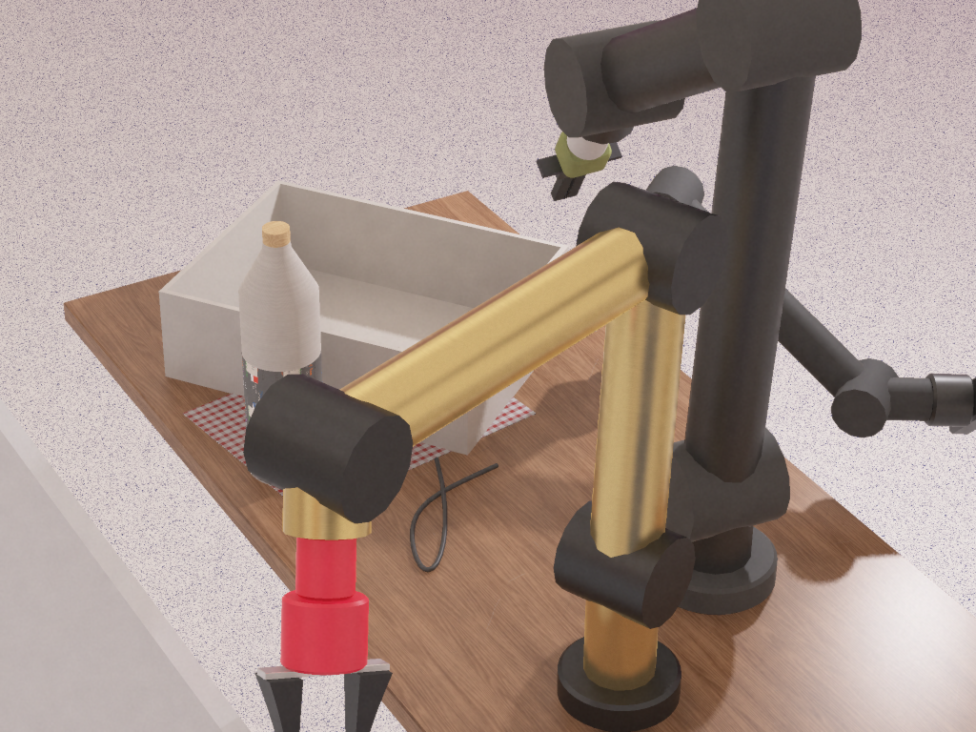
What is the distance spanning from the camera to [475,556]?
264.8 cm

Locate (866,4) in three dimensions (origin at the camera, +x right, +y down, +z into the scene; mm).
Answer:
(846, -808, 5441)

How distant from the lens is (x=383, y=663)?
2.037m

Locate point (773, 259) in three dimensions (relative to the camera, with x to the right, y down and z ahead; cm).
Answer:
(27.4, -10.2, 233.5)

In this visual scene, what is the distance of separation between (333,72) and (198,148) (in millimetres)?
422

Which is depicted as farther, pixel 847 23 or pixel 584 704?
pixel 584 704

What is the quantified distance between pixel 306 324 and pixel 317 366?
6.6cm

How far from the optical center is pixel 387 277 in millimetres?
3105

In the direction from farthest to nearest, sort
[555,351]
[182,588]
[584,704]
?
[182,588] → [584,704] → [555,351]

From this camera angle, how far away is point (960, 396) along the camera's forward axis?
8.843ft

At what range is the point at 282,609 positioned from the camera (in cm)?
200.8

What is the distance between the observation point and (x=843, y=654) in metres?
2.514

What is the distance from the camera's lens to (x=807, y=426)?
4.041m

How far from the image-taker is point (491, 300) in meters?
2.095

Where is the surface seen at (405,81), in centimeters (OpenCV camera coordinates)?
(-17.3, -59.6, 510.1)

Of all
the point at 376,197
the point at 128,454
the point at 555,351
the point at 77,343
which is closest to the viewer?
the point at 555,351

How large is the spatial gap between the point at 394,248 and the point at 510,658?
29.15 inches

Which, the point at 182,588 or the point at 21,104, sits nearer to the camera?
the point at 182,588

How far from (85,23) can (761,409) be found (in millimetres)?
3194

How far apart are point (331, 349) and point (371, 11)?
268.9 centimetres

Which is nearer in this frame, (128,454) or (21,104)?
(128,454)

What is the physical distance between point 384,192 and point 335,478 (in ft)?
9.152

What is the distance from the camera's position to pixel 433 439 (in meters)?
2.817
